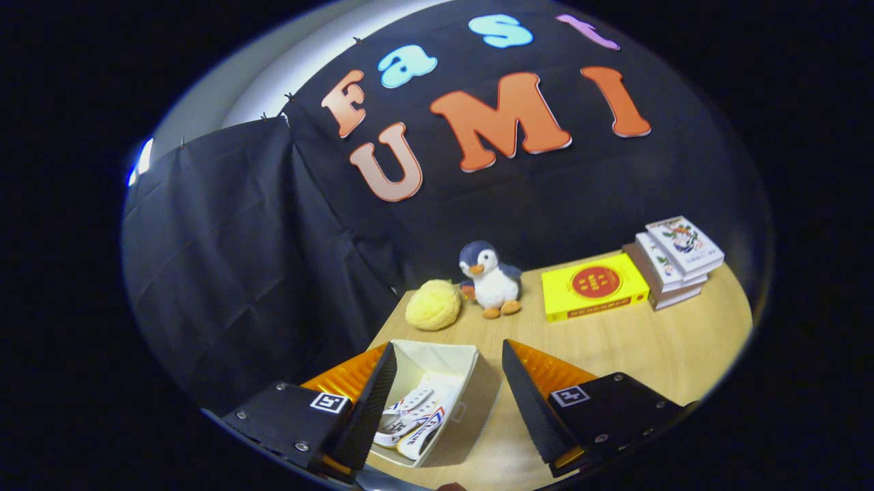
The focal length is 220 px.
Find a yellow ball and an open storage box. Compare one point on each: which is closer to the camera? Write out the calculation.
Yellow ball: pixel (433, 305), depth ≈ 57.4 cm
Open storage box: pixel (464, 389), depth ≈ 24.5 cm
Comparison: 24.5 < 57.4
Answer: open storage box
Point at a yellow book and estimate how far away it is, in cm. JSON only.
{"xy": [593, 286], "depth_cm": 44.5}
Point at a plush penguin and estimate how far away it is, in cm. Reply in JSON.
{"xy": [491, 279], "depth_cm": 54.2}
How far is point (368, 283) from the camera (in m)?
1.053
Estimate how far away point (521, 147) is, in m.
0.548
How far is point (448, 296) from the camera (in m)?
0.598
